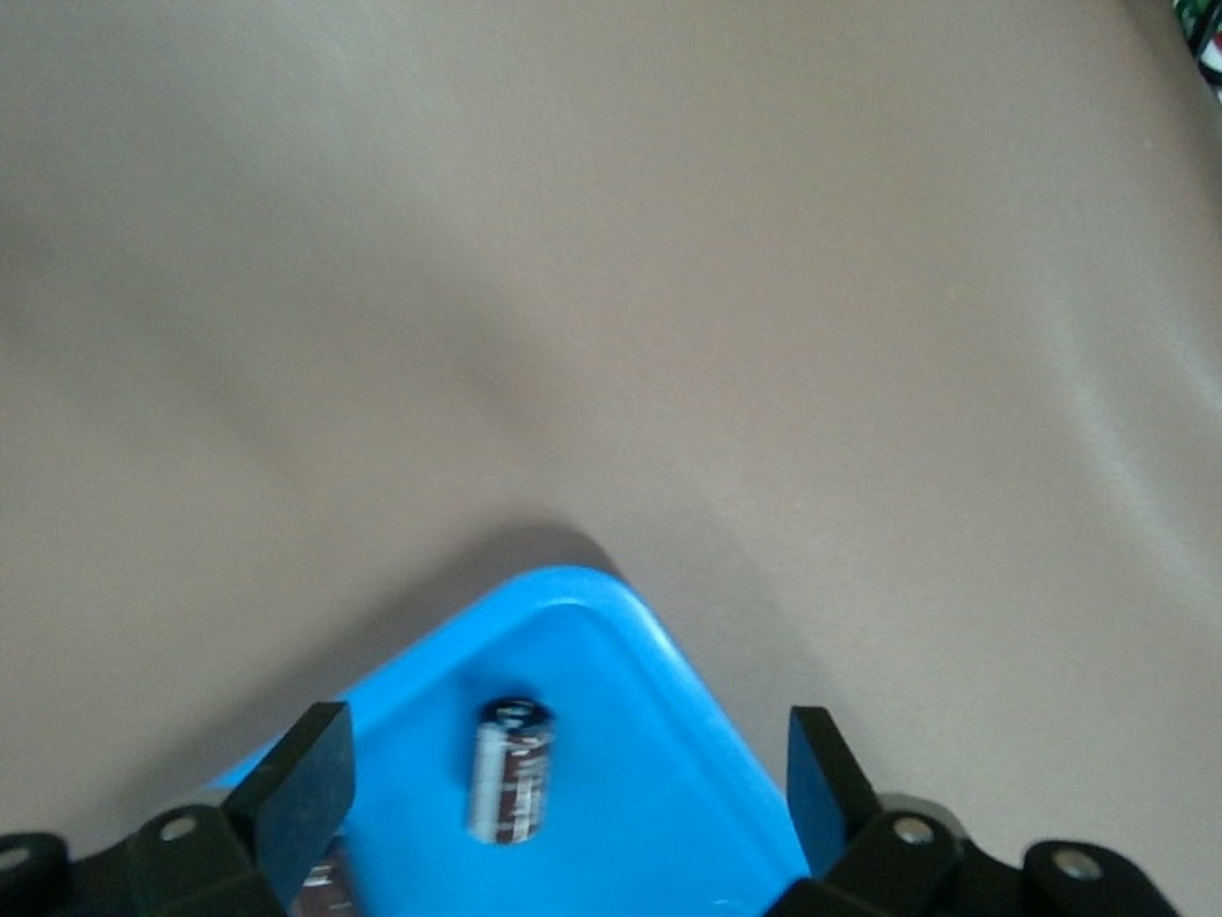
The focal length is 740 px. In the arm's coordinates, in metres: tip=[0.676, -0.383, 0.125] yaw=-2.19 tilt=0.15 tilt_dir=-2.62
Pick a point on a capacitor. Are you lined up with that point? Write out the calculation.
Capacitor: pixel (516, 725)
Where the gripper would land: (550, 607)
Gap right in the image ≈ -0.014 m
Gap up in the image ≈ -0.054 m
Image right, in the arm's axes = (cos(yaw), sin(yaw)) = (cos(-2.19), sin(-2.19)) = (-0.580, -0.814)
Image up, in the arm's axes = (-sin(yaw), cos(yaw)) = (0.814, -0.580)
Move = gap right · image right + gap up · image up = -0.014 · (-0.580, -0.814) + (-0.054) · (0.814, -0.580) = (-0.036, 0.043) m
Goal = tip + move = (0.676, -0.383) + (-0.036, 0.043) = (0.640, -0.340) m
Distance to move = √((-0.036)² + 0.043²) = 0.056 m
Lined up (within 0.02 m)? 0.056 ≥ 0.02, so no
